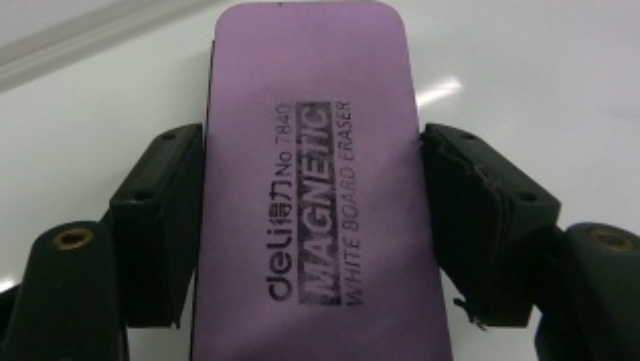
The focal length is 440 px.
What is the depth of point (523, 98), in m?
0.137
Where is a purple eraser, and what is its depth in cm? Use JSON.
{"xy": [321, 303], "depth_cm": 7.9}
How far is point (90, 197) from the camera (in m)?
0.129
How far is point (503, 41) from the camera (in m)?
0.146
